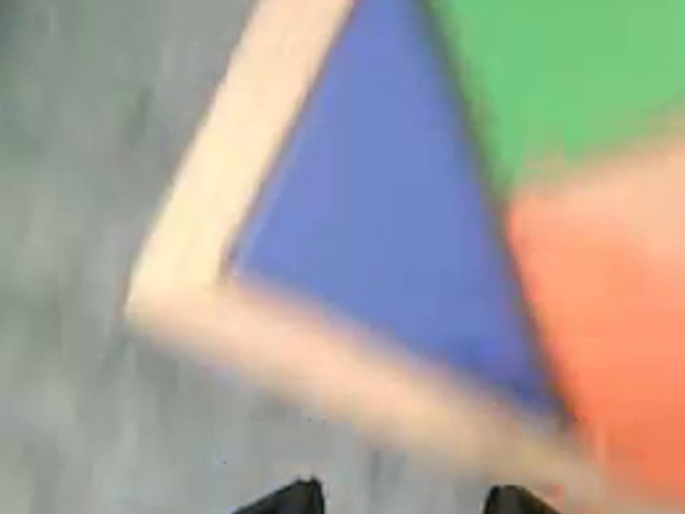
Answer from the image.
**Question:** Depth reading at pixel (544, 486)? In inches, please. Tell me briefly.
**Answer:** Depth: 6.2 inches.

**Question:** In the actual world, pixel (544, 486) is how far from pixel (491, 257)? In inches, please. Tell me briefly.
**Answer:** Looks like 1.3 inches.

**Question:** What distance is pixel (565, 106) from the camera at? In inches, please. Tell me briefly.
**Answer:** 5.9 inches, roughly.

